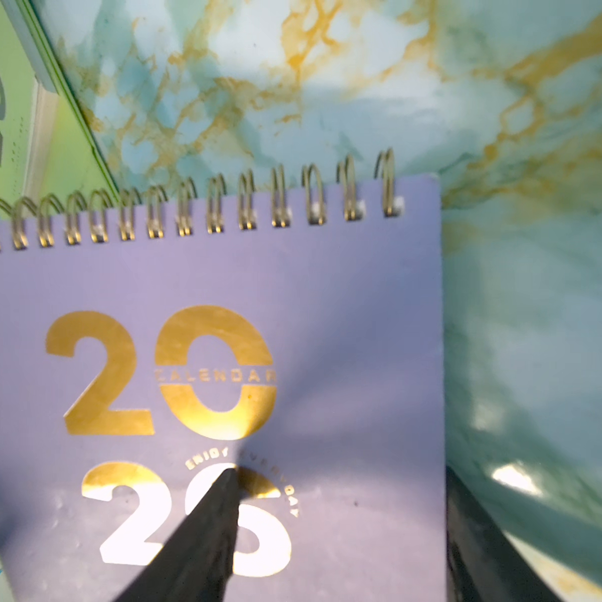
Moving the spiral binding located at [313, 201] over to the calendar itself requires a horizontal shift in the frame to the left.
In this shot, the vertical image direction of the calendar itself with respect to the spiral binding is down.
